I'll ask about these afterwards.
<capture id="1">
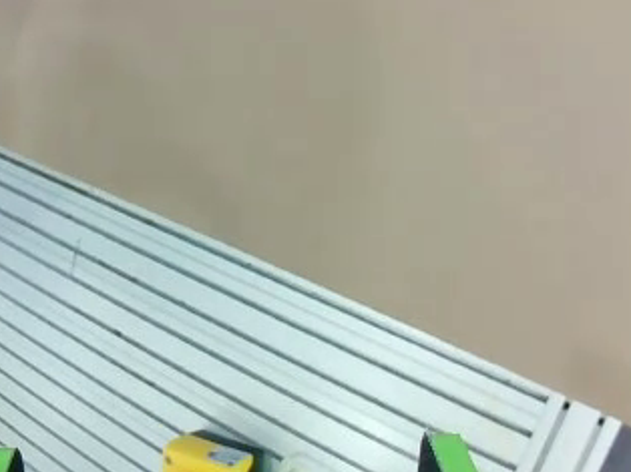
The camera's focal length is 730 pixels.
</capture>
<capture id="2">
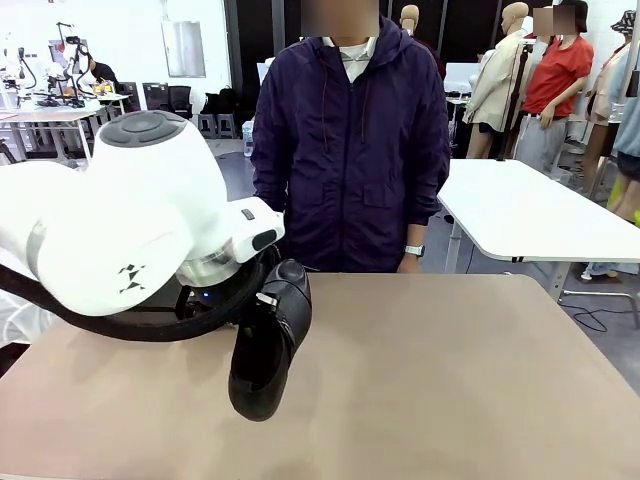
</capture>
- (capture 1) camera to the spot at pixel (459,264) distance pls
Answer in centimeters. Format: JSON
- {"result_cm": 41.9}
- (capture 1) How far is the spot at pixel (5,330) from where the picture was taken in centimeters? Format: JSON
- {"result_cm": 78.6}
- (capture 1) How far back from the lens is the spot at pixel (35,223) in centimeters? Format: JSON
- {"result_cm": 75.2}
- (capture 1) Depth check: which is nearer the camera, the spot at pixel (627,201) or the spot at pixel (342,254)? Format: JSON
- {"result": "spot at pixel (627,201)"}
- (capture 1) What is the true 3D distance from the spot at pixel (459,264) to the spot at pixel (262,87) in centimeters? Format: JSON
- {"result_cm": 16.8}
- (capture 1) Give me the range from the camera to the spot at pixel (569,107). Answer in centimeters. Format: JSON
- {"result_cm": 38.5}
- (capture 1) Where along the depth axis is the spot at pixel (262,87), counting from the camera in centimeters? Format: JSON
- {"result_cm": 46.6}
